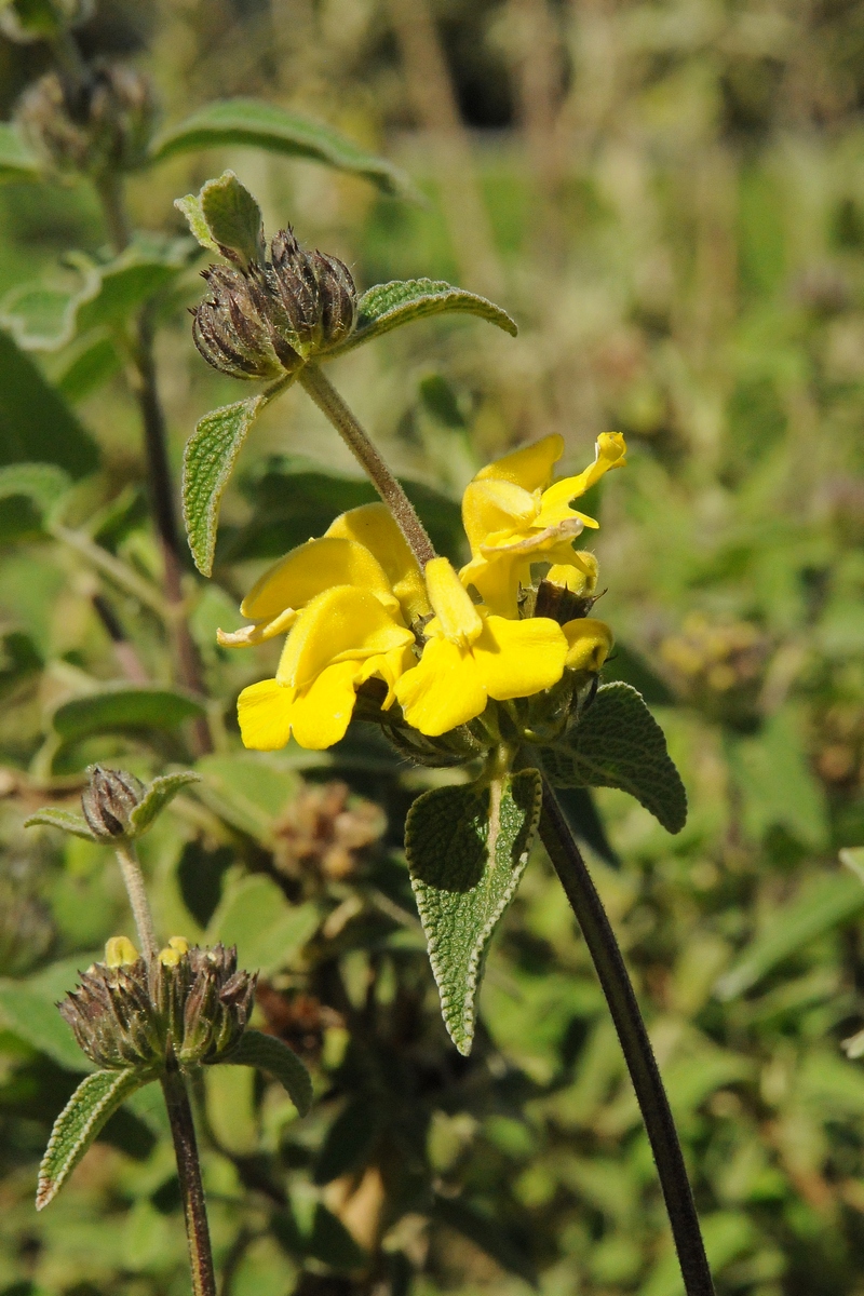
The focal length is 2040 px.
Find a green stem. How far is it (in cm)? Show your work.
Position in the image: (367, 460)
Endpoints: (307, 364), (432, 556)
Size in the image = sqrt((432 - 307)^2 + (556 - 364)^2) = 229 px
True size ≈ 4.2 cm
Distance from the camera = focal length * true size / size in the image = 2040 * 4.2 / 229 = 37.4 cm
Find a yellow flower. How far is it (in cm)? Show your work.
Position in the image: (331, 566)
Endpoints: (216, 636), (406, 545)
Size in the image = sqrt((406 - 216)^2 + (636 - 545)^2) = 211 px
True size ≈ 4.3 cm
Distance from the camera = focal length * true size / size in the image = 2040 * 4.3 / 211 = 41.6 cm
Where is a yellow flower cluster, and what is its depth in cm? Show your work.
Position in the image: (426, 611)
Endpoints: (239, 701), (623, 460)
Size in the image = sqrt((623 - 239)^2 + (701 - 460)^2) = 453 px
True size ≈ 8.8 cm
Distance from the camera = focal length * true size / size in the image = 2040 * 8.8 / 453 = 39.6 cm
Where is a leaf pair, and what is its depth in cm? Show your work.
Position in the image: (127, 1082)
Endpoints: (50, 1142), (296, 1054)
Size in the image = sqrt((296 - 50)^2 + (1142 - 1054)^2) = 261 px
True size ≈ 5.2 cm
Distance from the camera = focal length * true size / size in the image = 2040 * 5.2 / 261 = 40.6 cm
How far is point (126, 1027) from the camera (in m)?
0.41
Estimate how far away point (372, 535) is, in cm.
42.4
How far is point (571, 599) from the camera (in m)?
0.40
